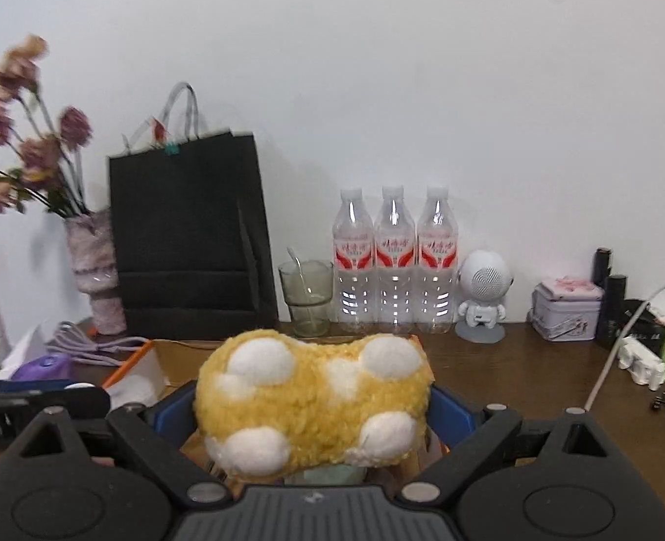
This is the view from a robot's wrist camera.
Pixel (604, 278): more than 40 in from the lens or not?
no
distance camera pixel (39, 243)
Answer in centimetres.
Close to 73 cm.
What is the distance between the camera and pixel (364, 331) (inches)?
23 in from the camera.
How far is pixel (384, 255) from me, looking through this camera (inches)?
The depth is 21 in.
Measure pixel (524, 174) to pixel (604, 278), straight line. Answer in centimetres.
My estimate is 23 cm.
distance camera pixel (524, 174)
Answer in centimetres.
Looks like 51 cm.
